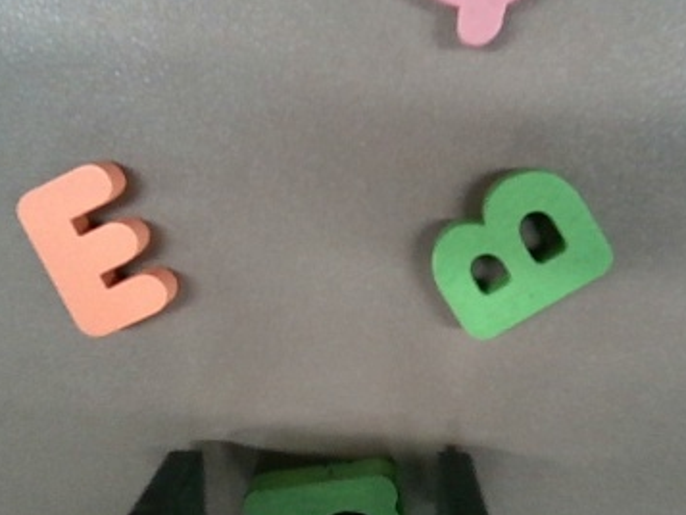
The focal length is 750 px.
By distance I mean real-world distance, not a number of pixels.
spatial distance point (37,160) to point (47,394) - 0.05 metres
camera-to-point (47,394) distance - 0.16 metres
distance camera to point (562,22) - 0.14 metres
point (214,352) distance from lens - 0.16 metres
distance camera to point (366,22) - 0.14 metres
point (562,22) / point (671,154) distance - 0.03 metres
